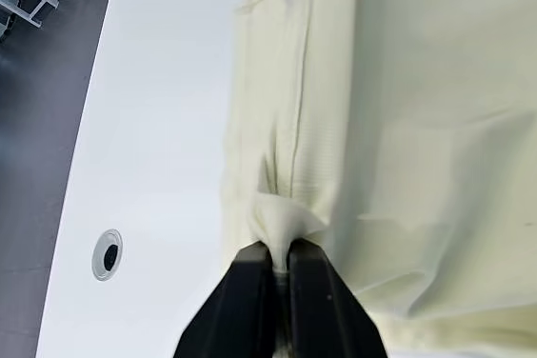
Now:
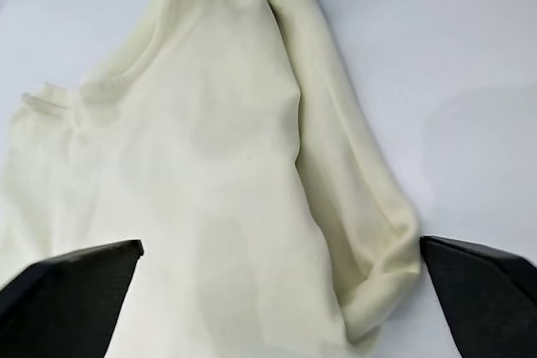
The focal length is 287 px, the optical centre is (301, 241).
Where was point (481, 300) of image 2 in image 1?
on the gripper
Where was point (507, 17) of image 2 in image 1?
out of view
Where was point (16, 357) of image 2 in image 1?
on the gripper
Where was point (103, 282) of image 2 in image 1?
on the gripper
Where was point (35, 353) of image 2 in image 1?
on the gripper
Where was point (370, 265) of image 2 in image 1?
out of view
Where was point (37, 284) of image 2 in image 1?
on the gripper
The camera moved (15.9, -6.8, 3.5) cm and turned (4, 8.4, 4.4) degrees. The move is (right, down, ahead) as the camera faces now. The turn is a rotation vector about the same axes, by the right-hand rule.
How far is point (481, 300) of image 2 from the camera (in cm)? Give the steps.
Same point in image 1: it moves with the camera, so can't triangulate
Depth by eye ≈ 6.8 cm
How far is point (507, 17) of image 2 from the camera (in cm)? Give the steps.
Same point in image 1: out of view, so can't triangulate
Depth by eye ≈ 9.9 cm
